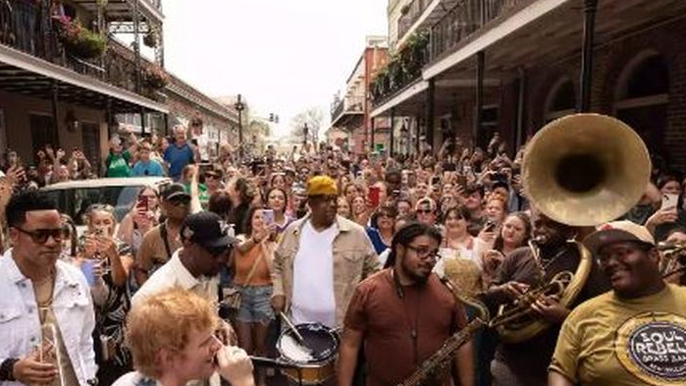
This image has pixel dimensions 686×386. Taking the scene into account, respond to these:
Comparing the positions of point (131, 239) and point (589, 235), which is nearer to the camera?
point (589, 235)

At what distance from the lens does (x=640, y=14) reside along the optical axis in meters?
8.34

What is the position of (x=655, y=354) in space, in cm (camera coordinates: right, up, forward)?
(133, -69, 233)

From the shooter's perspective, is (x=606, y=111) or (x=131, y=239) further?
(x=606, y=111)

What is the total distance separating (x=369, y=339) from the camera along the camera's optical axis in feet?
9.50

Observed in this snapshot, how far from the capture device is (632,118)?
10.2 m

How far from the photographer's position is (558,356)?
2507 millimetres

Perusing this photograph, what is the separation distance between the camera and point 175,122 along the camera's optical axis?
29058mm

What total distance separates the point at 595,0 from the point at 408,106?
56.8 feet

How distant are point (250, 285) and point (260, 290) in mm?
98

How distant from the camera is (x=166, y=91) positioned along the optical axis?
25.9 m

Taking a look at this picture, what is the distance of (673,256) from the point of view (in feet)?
9.16

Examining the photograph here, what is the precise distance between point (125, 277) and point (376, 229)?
2.56m

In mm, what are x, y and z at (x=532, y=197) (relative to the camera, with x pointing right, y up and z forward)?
(1173, -28, 3278)

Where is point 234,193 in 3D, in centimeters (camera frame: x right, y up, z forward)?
(-134, 0, 605)

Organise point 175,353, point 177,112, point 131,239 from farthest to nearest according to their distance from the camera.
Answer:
point 177,112, point 131,239, point 175,353

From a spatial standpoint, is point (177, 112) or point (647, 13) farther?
point (177, 112)

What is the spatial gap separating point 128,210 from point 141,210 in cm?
164

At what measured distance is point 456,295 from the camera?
9.92 feet

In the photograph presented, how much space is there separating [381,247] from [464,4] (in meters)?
8.34

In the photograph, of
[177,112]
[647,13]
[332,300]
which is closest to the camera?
[332,300]

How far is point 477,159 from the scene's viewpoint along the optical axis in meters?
9.88

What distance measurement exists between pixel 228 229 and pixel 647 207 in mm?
4547
